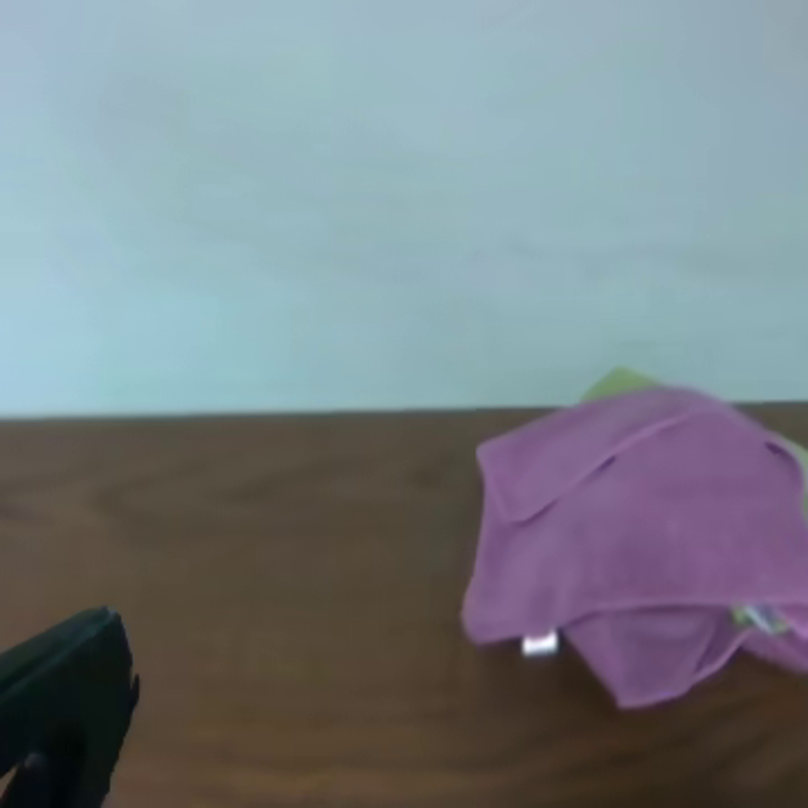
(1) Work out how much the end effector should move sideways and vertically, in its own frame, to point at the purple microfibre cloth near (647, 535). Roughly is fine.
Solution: Right by 0.11 metres and down by 0.18 metres
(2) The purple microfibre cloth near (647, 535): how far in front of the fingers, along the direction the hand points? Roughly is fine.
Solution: 0.29 metres
